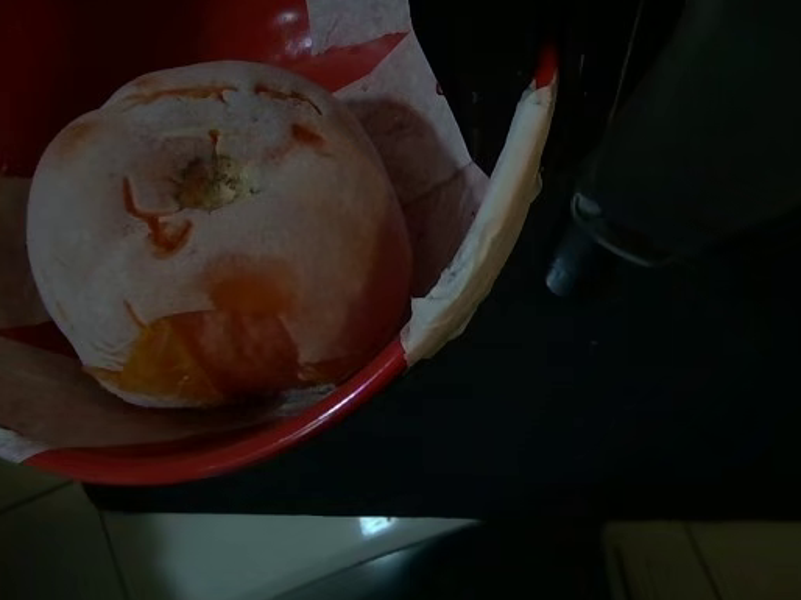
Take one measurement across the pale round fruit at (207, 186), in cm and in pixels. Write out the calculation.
Physical span ≈ 5.4 cm
Endpoints: (185, 67), (246, 395)
Span in pixels = √((246 − 185)² + (395 − 67)²) = 334 px
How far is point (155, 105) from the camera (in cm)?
10.0
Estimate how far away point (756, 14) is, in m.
0.070
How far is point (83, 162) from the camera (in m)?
0.096
